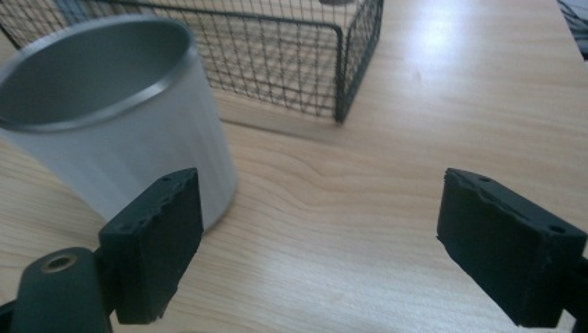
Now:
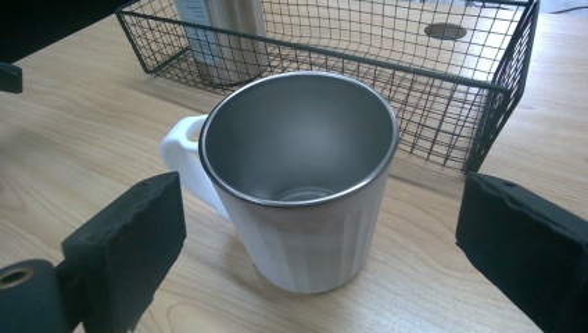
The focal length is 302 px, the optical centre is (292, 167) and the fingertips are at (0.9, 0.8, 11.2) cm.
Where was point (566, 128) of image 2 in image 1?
[433, 73]
